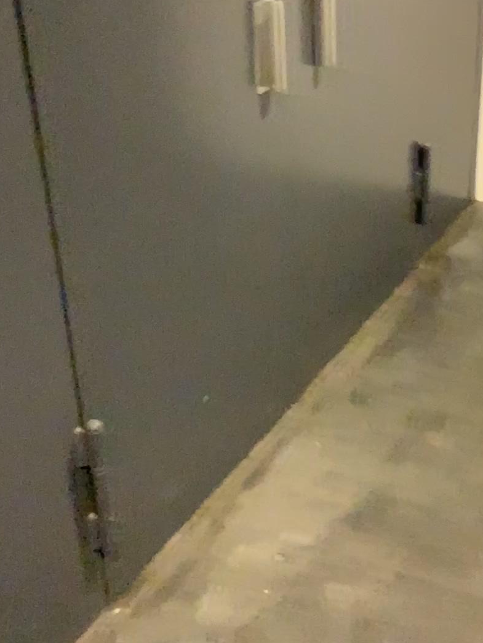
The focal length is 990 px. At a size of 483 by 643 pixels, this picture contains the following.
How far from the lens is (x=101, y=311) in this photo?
1.90m

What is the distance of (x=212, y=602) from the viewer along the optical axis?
6.82 ft

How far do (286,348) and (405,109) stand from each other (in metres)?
0.97

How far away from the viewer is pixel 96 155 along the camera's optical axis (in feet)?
5.83

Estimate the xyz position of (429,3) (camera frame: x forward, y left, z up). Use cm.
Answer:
(314, -61, 104)

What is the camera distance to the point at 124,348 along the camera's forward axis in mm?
1992

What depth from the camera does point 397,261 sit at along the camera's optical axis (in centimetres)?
333

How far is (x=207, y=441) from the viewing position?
2.39 m

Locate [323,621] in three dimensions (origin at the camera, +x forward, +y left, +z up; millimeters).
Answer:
(2016, -165, -598)

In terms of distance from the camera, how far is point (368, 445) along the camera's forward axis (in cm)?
252

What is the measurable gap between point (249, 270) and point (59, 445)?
0.73 m

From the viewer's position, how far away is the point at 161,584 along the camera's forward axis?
213 cm

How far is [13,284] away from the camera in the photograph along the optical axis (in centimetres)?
167

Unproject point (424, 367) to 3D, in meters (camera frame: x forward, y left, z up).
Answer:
(2.82, -0.53, -0.13)
